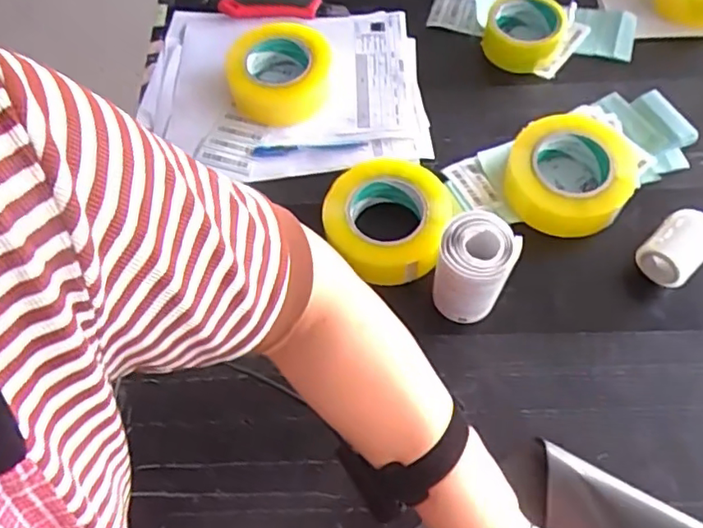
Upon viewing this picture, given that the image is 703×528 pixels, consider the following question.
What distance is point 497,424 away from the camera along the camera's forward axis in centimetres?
56.1

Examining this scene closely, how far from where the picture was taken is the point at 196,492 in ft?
1.793

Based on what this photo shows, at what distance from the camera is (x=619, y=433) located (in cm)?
54.8

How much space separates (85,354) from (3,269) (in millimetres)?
58

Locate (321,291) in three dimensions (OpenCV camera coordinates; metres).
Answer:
(-0.019, 0.018, 0.388)

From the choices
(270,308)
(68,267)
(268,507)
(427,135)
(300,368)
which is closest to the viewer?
(68,267)

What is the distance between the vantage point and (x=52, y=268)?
0.229 metres

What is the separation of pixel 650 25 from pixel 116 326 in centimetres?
78.3

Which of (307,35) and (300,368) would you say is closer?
(300,368)

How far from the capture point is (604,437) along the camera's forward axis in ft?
1.793

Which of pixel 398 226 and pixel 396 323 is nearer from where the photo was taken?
pixel 396 323

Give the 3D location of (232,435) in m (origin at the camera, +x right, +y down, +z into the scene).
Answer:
(-0.113, 0.162, 0.571)

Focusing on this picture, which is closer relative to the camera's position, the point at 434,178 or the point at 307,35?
the point at 434,178

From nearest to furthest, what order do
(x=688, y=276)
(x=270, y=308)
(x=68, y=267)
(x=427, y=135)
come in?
1. (x=68, y=267)
2. (x=270, y=308)
3. (x=688, y=276)
4. (x=427, y=135)

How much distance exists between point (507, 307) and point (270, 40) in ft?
1.445

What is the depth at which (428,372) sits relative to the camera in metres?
0.431

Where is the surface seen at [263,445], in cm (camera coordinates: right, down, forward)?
(-8.3, 17.0, 56.6)

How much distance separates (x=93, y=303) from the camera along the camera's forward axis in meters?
0.252

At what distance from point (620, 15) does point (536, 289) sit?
1.232ft

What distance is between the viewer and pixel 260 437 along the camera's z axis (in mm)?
570

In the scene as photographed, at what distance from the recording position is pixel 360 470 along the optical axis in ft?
1.516

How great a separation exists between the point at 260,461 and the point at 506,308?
290 mm

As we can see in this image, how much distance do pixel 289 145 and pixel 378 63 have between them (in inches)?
7.21
